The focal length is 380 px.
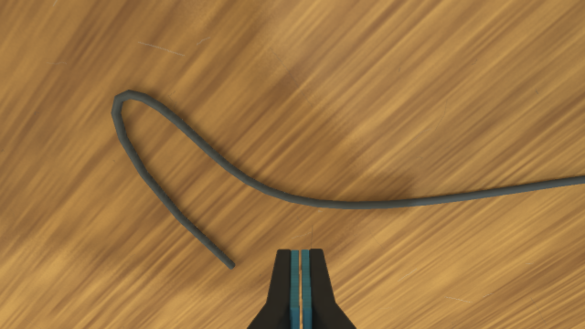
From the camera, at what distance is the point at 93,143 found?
13.8 centimetres

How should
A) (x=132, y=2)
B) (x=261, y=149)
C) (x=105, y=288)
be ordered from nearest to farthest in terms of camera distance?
(x=132, y=2)
(x=261, y=149)
(x=105, y=288)

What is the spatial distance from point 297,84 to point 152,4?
0.171ft

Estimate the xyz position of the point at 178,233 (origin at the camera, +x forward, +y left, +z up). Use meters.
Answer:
(0.158, 0.048, -0.029)

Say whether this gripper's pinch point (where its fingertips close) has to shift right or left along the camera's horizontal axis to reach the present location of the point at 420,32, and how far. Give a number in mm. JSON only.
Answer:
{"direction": "right", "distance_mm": 40}

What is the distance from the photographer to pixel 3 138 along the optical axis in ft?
0.45

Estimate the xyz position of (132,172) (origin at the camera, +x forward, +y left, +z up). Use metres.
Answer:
(0.144, 0.061, -0.003)

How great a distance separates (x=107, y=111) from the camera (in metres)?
0.13

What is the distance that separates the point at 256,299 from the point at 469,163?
111mm

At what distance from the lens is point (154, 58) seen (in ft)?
0.41

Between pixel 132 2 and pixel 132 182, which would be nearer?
pixel 132 2

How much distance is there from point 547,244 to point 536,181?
0.04 metres

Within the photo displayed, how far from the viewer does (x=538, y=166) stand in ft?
0.49

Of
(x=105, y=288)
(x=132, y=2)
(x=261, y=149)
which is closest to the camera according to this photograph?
(x=132, y=2)

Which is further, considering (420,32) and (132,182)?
(132,182)

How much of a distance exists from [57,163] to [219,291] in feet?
0.28

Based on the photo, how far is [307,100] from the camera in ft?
0.44

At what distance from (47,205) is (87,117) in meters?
0.04

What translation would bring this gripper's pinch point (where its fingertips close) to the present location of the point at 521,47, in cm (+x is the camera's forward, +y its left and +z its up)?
(1.1, -7.5, 7.2)

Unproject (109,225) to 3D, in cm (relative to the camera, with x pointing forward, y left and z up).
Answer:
(15.5, 7.5, -2.5)

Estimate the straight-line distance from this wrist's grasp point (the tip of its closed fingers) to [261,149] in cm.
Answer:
4.8

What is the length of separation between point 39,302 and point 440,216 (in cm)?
18.3

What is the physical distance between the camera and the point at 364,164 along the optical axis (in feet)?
0.48

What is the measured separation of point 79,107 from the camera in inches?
5.19

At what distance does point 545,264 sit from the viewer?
17.4 centimetres

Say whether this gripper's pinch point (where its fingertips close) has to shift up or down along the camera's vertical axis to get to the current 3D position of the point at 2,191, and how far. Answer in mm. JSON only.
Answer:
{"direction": "up", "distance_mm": 22}

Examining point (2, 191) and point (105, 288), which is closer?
point (2, 191)
